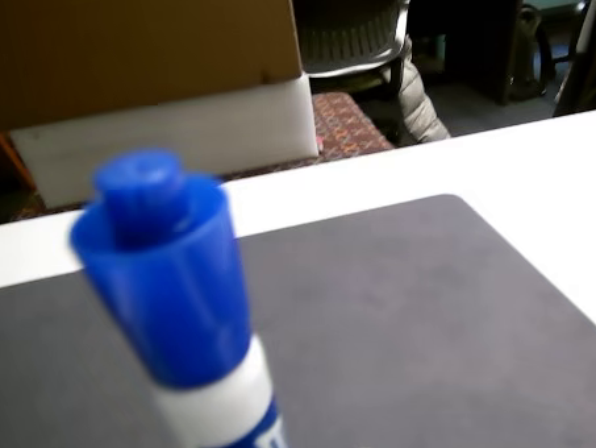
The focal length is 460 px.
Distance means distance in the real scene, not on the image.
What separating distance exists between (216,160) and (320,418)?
0.551 m

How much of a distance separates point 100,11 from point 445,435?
578 millimetres

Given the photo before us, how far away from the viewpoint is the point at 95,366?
19.6cm

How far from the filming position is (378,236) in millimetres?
245

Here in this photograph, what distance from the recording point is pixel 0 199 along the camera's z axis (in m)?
2.343

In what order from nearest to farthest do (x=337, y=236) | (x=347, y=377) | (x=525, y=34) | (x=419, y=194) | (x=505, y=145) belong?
1. (x=347, y=377)
2. (x=337, y=236)
3. (x=419, y=194)
4. (x=505, y=145)
5. (x=525, y=34)

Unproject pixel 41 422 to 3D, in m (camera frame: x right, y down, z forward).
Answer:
(-0.098, 0.076, 0.175)

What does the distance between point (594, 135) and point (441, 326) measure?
0.225 meters

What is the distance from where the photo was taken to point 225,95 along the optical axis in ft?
2.054

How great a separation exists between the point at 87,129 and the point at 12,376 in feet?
1.579

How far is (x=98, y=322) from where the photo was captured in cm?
22.1

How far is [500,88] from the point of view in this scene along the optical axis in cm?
235.7

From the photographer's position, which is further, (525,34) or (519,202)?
(525,34)

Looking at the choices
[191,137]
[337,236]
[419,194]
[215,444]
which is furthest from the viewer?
[191,137]

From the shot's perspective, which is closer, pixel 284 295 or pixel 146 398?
pixel 146 398

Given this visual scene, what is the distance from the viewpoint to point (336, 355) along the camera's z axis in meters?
0.179

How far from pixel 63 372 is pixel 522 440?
0.594ft

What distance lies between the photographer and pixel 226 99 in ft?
2.062

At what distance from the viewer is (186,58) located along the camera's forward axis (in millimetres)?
592

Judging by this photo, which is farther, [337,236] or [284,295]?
[337,236]

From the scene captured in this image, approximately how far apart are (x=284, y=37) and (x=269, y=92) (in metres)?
0.071

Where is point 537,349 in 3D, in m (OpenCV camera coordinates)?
(0.091, 0.047, 0.165)

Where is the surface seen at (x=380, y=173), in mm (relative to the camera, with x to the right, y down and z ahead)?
(57, -35, 313)
